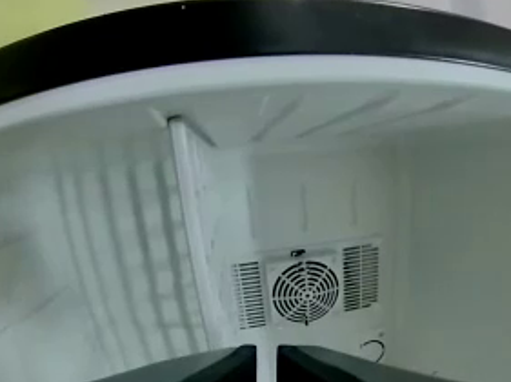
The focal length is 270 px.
Operator: What would you say the width of the round fan grille at (308, 286) is, in centimeters? Return JSON.
Robot: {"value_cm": 8.0}
Operator: Report the depth value at the fan vent at (360, 259). In centimeters, please. Return JSON.
Robot: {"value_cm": 32.6}
Operator: Find the real distance, not the image one, between the fan vent at (360, 259) and the round fan grille at (308, 286). In centimeters, please. Return JSON.
Robot: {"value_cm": 7.4}
Operator: From the camera, how far is the round fan grille at (308, 286), in centimeters? Return JSON.
Robot: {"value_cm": 31.4}
